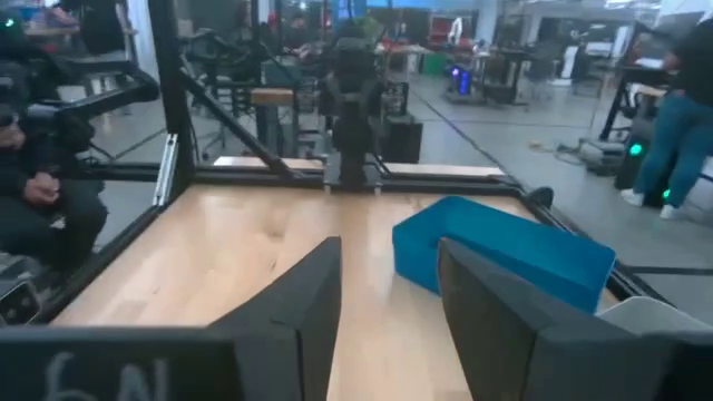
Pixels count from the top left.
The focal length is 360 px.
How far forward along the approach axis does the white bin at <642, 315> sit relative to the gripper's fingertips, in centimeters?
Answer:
approx. 21.1 centimeters
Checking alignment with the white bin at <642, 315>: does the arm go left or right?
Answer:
right
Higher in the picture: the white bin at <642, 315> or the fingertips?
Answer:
the fingertips
